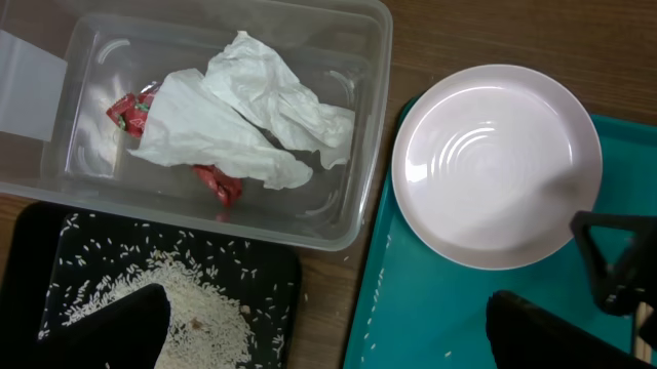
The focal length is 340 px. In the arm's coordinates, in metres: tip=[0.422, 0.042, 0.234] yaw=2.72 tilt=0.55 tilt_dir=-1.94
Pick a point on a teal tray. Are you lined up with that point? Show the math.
Teal tray: at (418, 328)
Spot straight below the gripper: (333, 252)
Error right in the image: about 0.081 m
Error up in the image: about -0.083 m
Image right, in the arm's axes = (cos(yaw), sin(yaw)) = (cos(2.72), sin(2.72)) = (-0.912, 0.409)
Image up, in the arm's axes = (-sin(yaw), cos(yaw)) = (-0.409, -0.912)
Move = error right * image right + error up * image up = 0.081 * (-0.912, 0.409) + (-0.083) * (-0.409, -0.912) = (-0.040, 0.109) m
New position = tip + move = (0.422, 0.042) + (-0.040, 0.109) = (0.382, 0.151) m
Length of the move = sqrt((-0.040)^2 + 0.109^2) = 0.116 m
Lined up (within 0.02 m)? 0.116 >= 0.02, so no
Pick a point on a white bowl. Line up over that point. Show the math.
White bowl: at (498, 157)
Spot straight below the gripper: (333, 252)
Error right in the image: about 0.158 m
Error up in the image: about 0.083 m
Image right, in the arm's axes = (cos(yaw), sin(yaw)) = (cos(2.72), sin(2.72)) = (-0.912, 0.409)
Image up, in the arm's axes = (-sin(yaw), cos(yaw)) = (-0.409, -0.912)
Move = error right * image right + error up * image up = 0.158 * (-0.912, 0.409) + 0.083 * (-0.409, -0.912) = (-0.178, -0.011) m
New position = tip + move = (0.422, 0.042) + (-0.178, -0.011) = (0.244, 0.031) m
Length of the move = sqrt((-0.178)^2 + (-0.011)^2) = 0.178 m
Lined up before moving (within 0.02 m)? 0.178 >= 0.02, so no
